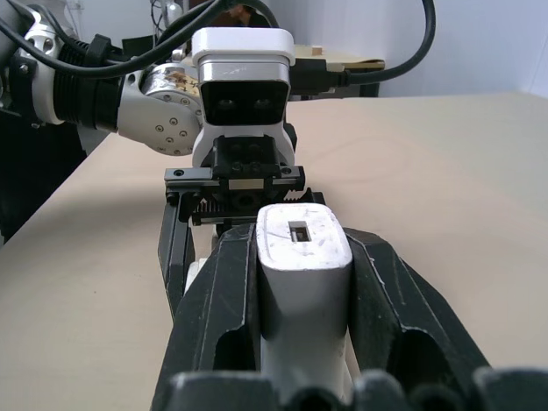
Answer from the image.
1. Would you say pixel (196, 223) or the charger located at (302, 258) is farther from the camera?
pixel (196, 223)
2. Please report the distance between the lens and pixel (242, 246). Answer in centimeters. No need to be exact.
8 centimeters
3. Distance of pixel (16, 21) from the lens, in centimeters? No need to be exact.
21 centimeters
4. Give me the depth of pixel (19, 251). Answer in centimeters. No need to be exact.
23 centimeters
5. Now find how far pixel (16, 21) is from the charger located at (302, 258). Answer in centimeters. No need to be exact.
24 centimeters
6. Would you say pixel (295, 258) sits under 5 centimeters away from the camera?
no
